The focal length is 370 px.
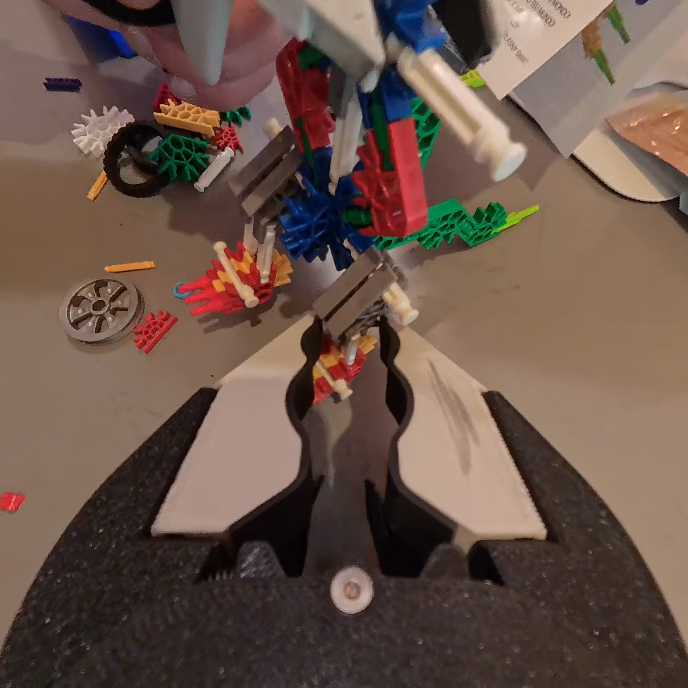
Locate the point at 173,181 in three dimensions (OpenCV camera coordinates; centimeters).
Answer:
(-10.1, -9.7, 22.6)

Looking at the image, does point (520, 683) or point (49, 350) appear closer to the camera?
point (520, 683)

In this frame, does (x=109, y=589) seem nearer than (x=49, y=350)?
Yes

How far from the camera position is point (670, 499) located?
14.9cm

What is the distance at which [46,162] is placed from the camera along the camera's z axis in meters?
0.23

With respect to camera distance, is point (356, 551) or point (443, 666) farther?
point (356, 551)

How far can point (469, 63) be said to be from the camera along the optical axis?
3.09 inches

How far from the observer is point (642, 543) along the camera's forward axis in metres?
0.14

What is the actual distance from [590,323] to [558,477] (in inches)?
5.66

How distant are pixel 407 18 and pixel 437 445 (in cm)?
7.8

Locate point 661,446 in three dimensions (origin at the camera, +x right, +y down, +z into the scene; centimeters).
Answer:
(14.3, 4.6, 15.8)

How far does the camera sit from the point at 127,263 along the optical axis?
20.0 cm

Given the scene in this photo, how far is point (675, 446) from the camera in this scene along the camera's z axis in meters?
0.16

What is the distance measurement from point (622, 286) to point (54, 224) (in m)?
0.32

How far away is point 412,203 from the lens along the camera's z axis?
82 millimetres

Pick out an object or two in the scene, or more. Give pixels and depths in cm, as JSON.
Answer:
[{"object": "black tyre", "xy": [131, 166], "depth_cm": 23.2}, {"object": "grey plates", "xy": [355, 293], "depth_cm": 11.1}, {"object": "grey bench", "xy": [579, 368], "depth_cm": 17.3}, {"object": "grey wheel", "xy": [100, 309], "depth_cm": 19.3}]

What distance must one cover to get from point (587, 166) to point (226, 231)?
21.5cm

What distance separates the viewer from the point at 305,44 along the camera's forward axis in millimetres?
85
